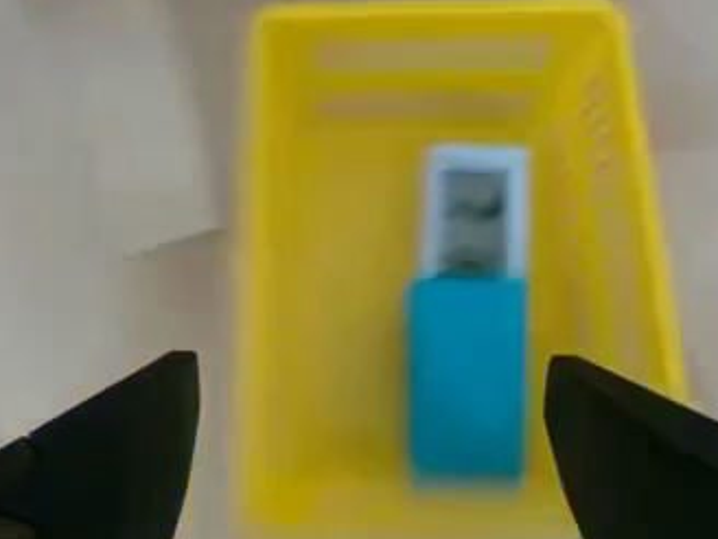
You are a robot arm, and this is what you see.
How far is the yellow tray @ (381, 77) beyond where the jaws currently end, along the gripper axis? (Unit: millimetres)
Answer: 146 millimetres.
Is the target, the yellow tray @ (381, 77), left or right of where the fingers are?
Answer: Pretty sure it's right.
